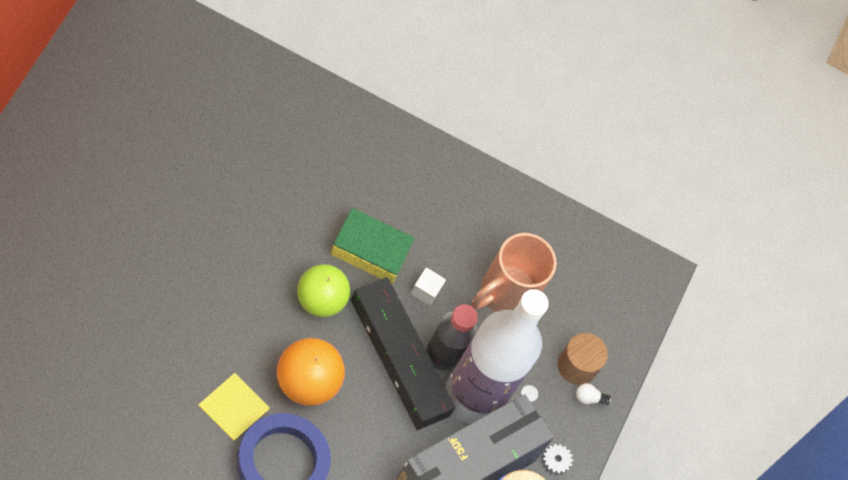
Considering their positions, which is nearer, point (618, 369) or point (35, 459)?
point (35, 459)

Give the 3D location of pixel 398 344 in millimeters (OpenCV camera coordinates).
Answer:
(-31, 127, 2653)

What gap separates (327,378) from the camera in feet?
8.464

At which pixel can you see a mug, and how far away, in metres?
(516, 272), 2.762 metres

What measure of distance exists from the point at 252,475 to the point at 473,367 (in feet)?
0.950

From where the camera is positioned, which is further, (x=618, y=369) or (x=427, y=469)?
(x=618, y=369)

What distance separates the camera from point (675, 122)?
3.945 meters

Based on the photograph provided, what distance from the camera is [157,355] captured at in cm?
262.1

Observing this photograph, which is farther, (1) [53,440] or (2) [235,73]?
(2) [235,73]

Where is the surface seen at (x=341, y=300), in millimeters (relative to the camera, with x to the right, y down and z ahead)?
(-100, 74, 2649)

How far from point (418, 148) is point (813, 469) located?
0.691m

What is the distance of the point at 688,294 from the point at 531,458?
123.9cm

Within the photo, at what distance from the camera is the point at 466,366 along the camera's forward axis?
2.568 meters

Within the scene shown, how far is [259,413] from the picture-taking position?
2615mm

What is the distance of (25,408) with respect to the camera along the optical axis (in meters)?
2.560

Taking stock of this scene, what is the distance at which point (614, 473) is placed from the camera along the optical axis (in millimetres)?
3637

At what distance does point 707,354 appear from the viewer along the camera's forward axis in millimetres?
3765

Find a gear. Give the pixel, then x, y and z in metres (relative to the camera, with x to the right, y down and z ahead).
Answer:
[556, 465], at (0.162, 0.275, 2.654)

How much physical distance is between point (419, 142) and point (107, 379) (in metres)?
0.521
